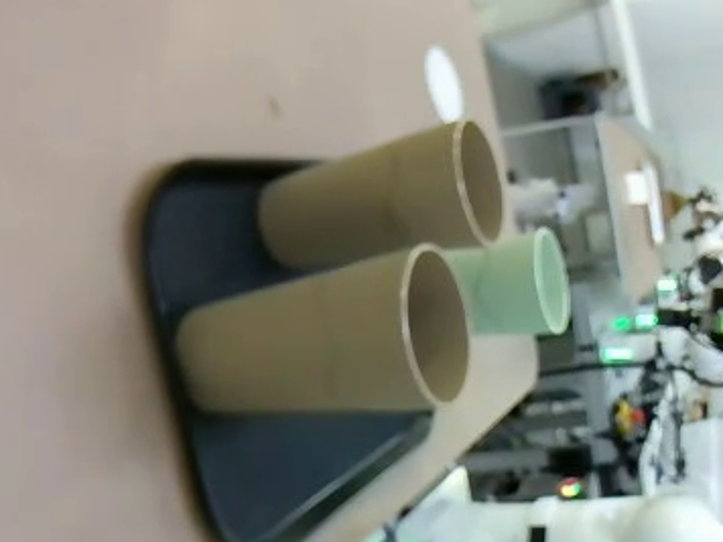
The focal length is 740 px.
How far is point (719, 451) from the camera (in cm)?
234.3
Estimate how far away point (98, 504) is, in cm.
35.7
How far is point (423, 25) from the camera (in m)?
0.823
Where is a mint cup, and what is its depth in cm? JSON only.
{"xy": [514, 285], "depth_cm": 56.7}
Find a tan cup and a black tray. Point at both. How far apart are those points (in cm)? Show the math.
Tan cup: at (429, 187), depth ~ 43.6 cm
Black tray: at (271, 476), depth ~ 49.2 cm
Gap across the image ~ 21.1 cm
Depth gap = 49.2 - 43.6 = 5.6 cm
Total distance = sqrt(gap across the image**2 + depth gap**2) = sqrt(21.1**2 + 5.6**2) = 21.8 cm
